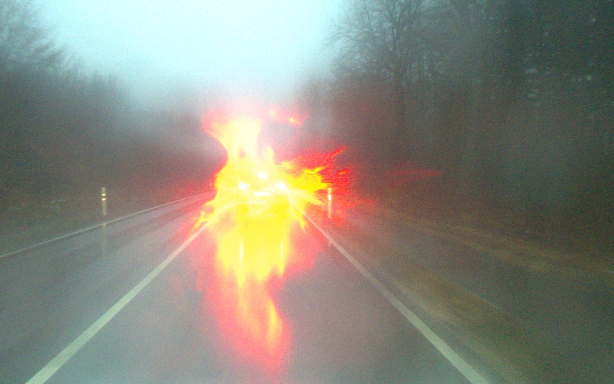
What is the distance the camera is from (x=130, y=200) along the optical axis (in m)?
24.2

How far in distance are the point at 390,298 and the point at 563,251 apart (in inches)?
317

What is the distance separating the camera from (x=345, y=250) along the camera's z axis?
13596 millimetres

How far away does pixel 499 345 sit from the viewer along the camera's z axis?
6.45m

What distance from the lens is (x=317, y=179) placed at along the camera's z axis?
79.7 feet

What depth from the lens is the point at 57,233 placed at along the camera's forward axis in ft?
58.7

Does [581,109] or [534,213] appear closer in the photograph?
[581,109]

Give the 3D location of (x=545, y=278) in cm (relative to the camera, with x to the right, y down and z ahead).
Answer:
(428, 147, 1214)

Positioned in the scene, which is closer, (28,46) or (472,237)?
(472,237)

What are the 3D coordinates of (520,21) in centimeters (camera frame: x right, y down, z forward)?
(808, -615, 2533)

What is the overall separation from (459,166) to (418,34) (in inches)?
395

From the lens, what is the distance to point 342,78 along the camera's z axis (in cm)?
4294

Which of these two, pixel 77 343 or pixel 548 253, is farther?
pixel 548 253

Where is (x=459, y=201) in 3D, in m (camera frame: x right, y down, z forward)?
(7.59, 0.45, 33.42)

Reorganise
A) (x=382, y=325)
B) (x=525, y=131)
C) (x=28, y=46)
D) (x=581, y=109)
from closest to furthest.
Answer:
(x=382, y=325) < (x=581, y=109) < (x=525, y=131) < (x=28, y=46)

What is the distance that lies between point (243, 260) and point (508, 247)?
27.8ft

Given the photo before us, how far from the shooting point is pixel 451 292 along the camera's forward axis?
889 centimetres

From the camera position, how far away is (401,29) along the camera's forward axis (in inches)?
939

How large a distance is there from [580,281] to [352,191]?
1347 cm

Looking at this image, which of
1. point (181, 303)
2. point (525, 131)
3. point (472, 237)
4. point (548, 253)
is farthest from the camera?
point (525, 131)

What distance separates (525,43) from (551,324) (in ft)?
64.1

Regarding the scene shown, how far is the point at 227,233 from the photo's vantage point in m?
21.1

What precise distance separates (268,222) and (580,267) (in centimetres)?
1147
